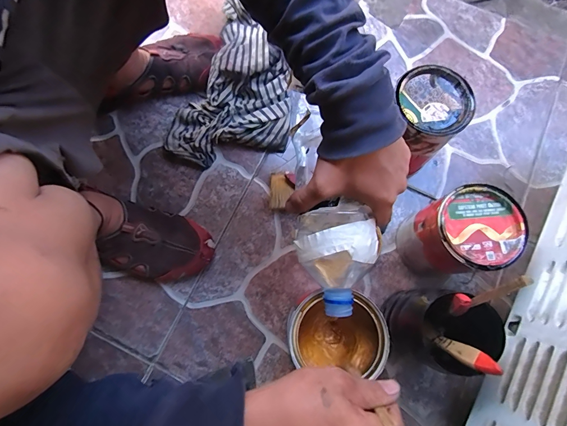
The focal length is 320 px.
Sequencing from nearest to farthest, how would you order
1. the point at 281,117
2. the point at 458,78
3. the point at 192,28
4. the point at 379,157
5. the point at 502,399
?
1. the point at 379,157
2. the point at 502,399
3. the point at 458,78
4. the point at 281,117
5. the point at 192,28

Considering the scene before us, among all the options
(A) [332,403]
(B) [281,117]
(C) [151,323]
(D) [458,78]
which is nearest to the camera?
(A) [332,403]

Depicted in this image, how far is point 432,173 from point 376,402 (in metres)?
0.389

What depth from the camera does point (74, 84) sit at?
31.2cm

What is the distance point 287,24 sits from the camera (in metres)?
0.248

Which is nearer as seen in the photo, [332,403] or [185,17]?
[332,403]

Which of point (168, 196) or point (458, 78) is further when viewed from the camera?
point (168, 196)

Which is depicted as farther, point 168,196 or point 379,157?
point 168,196

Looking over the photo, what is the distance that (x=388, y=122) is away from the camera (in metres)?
0.269

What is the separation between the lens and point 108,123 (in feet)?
1.785

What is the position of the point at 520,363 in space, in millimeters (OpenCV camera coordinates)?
(244, 155, 333)

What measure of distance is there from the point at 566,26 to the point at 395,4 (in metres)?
0.357

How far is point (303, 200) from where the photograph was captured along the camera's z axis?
12.02 inches

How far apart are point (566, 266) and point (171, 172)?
20.72 inches

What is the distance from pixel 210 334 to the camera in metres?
0.465

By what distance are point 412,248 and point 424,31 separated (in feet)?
1.375

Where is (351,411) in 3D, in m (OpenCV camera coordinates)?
(0.047, 0.137, 0.224)

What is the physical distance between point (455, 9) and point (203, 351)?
75.7cm

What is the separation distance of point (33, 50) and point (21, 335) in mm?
249

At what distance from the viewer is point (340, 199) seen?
0.309 m

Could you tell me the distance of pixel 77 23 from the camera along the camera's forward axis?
11.30 inches

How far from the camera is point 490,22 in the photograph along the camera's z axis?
0.616m

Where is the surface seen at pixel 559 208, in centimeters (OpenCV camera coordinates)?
(33.9, -0.6, 39.8)
